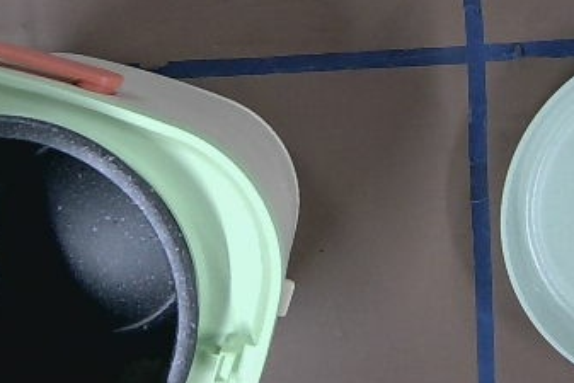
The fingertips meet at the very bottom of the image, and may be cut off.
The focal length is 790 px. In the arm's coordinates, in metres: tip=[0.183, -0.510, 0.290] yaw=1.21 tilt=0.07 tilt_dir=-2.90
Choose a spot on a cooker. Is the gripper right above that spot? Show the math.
Cooker: pixel (232, 193)
Spot straight below the gripper: (389, 170)
Error right in the picture ≈ -0.059 m
Error up in the picture ≈ 0.017 m (measured in the arm's xy plane; from this camera angle, the point appears below the landing spot)
Picture right, in the arm's axes = (cos(yaw), sin(yaw)) = (cos(1.21), sin(1.21)) = (0.353, 0.936)
Picture up, in the arm's axes = (-sin(yaw), cos(yaw)) = (-0.936, 0.353)
Move = error right × picture right + error up × picture up = -0.059 × (0.353, 0.936) + 0.017 × (-0.936, 0.353) = (-0.037, -0.049) m
Goal = tip + move = (0.183, -0.510) + (-0.037, -0.049) = (0.146, -0.559) m
Distance to move = √((-0.037)² + (-0.049)²) = 0.061 m
Lined up (within 0.02 m)? 0.061 ≥ 0.02, so no
